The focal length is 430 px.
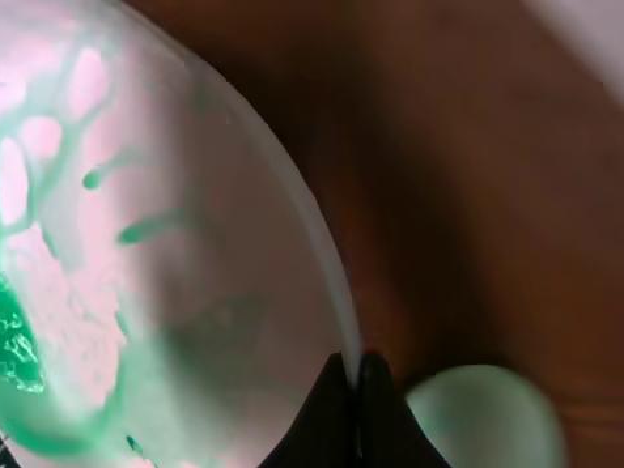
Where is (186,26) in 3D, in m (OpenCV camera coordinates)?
(-0.077, -0.129, 0.269)

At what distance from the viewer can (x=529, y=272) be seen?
366 millimetres

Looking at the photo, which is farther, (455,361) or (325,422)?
(455,361)

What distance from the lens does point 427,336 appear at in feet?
1.054

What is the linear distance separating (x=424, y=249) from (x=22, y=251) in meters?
0.256

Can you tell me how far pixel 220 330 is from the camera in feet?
0.412

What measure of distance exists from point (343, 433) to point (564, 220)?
1.331ft

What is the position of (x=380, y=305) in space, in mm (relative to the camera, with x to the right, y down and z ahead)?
(50, 52, 307)

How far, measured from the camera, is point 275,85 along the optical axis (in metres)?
0.288

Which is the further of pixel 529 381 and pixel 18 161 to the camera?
pixel 529 381

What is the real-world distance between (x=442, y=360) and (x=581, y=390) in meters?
0.172

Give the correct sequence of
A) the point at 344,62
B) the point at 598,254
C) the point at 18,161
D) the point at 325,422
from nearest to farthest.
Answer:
the point at 325,422 → the point at 18,161 → the point at 344,62 → the point at 598,254

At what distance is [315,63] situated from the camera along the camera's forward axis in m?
0.300

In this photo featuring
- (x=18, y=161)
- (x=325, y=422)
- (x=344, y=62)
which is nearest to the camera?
(x=325, y=422)

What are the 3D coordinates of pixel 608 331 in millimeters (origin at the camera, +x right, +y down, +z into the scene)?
(301, 99, 403)

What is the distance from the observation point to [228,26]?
279 millimetres

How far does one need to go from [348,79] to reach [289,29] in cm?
5.3

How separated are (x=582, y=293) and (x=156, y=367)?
40.5cm

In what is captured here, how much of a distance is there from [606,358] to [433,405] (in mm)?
217

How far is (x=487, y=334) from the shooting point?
343 millimetres

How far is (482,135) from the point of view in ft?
1.164

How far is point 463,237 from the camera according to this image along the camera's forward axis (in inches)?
13.42

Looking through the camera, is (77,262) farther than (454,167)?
No
